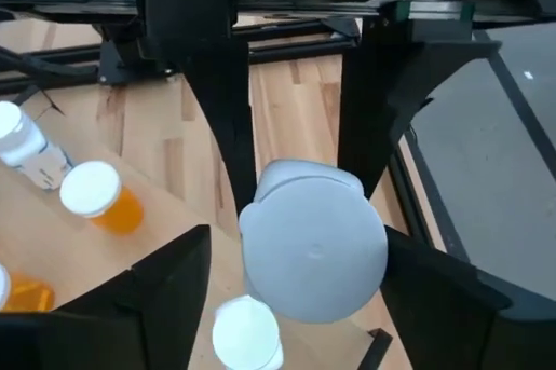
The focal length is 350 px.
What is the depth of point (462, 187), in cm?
138.9
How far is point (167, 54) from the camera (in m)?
0.095
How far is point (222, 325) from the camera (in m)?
0.205
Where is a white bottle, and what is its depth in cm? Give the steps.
Position in the image: (3, 128)
Edges: (7, 163), (37, 126)
Apparent span = sqrt((37 - 7)**2 + (163 - 126)**2) = 48 px
True span ~ 3.8 cm
Distance from the camera = focal length * true span / apparent span = 350 * 3.8 / 48 = 27.7 cm
